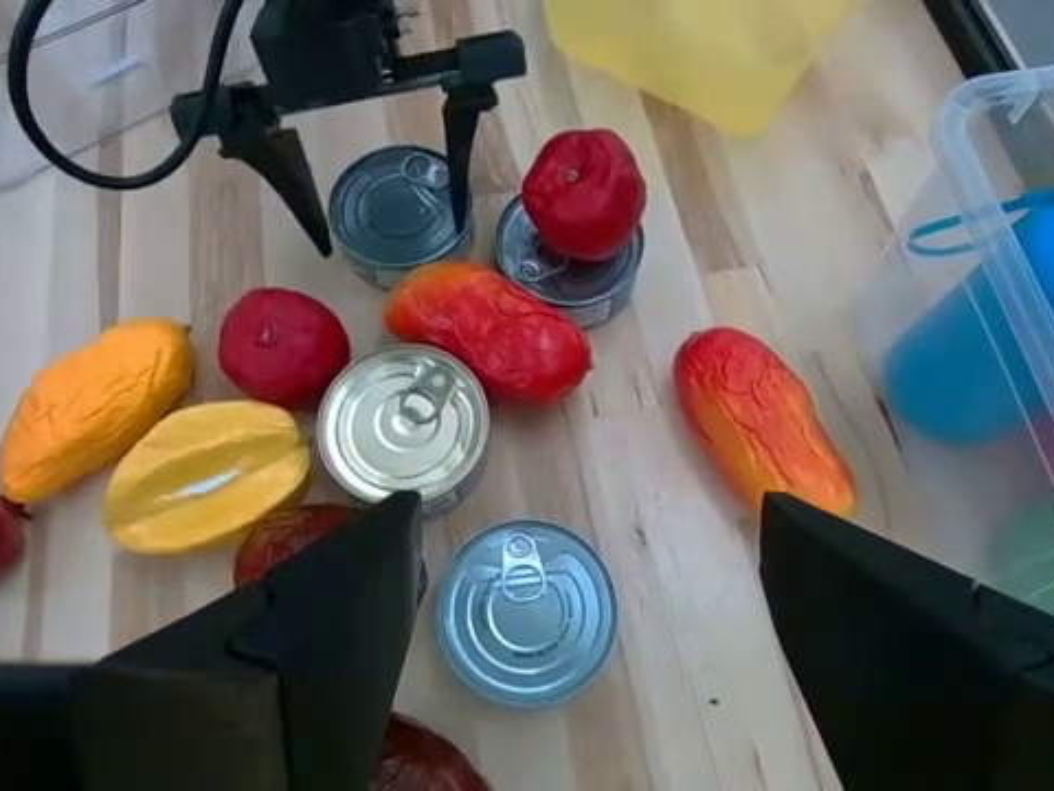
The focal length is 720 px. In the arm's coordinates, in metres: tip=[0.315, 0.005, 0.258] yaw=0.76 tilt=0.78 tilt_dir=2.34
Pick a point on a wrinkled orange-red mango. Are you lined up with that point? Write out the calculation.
Wrinkled orange-red mango: pixel (745, 396)
Going straight down, the gripper lands at: (552, 653)
Gap right in the image ≈ 0.095 m
Gap up in the image ≈ 0.118 m
Image right, in the arm's axes = (cos(yaw), sin(yaw)) = (cos(0.76), sin(0.76)) = (0.725, 0.689)
Image up, in the arm's axes = (-sin(yaw), cos(yaw)) = (-0.689, 0.725)
Move = gap right × image right + gap up × image up = 0.095 × (0.725, 0.689) + 0.118 × (-0.689, 0.725) = (-0.012, 0.151) m
Goal = tip + move = (0.315, 0.005) + (-0.012, 0.151) = (0.303, 0.156) m
Length of the move = √((-0.012)² + 0.151²) = 0.151 m
Lined up (within 0.02 m)? 0.151 ≥ 0.02, so no
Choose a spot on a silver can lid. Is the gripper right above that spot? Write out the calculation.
Silver can lid: pixel (402, 416)
Going straight down, the gripper lands at: (552, 653)
Gap right in the image ≈ -0.076 m
Gap up in the image ≈ 0.113 m
Image right, in the arm's axes = (cos(yaw), sin(yaw)) = (cos(0.76), sin(0.76)) = (0.725, 0.689)
Image up, in the arm's axes = (-sin(yaw), cos(yaw)) = (-0.689, 0.725)
Move = gap right × image right + gap up × image up = -0.076 × (0.725, 0.689) + 0.113 × (-0.689, 0.725) = (-0.133, 0.030) m
Goal = tip + move = (0.315, 0.005) + (-0.133, 0.030) = (0.182, 0.035) m
Length of the move = √((-0.133)² + 0.030²) = 0.136 m
Lined up (within 0.02 m)? 0.136 ≥ 0.02, so no
